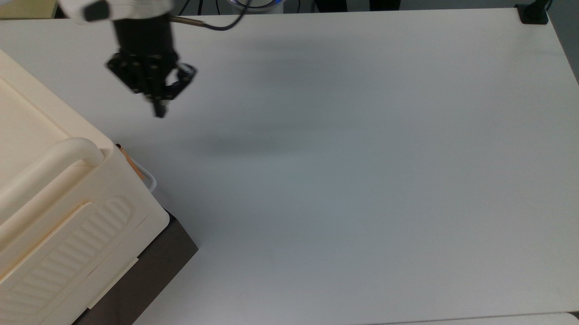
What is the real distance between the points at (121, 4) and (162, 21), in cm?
5.6
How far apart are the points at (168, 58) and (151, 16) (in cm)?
6.5
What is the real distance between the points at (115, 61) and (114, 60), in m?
0.002
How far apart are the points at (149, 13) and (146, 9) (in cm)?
0.6
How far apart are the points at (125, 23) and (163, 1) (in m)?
0.06
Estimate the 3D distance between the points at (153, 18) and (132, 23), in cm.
2.8
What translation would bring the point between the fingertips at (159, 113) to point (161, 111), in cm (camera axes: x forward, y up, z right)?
-1.3, 0.1, 0.6
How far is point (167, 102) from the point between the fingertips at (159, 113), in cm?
2.6
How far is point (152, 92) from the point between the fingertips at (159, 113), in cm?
4.6
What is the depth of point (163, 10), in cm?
49.5
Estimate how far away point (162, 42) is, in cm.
52.7
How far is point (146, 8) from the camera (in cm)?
47.9
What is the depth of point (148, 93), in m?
0.60
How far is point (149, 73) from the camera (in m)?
0.58
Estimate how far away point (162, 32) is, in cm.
51.9
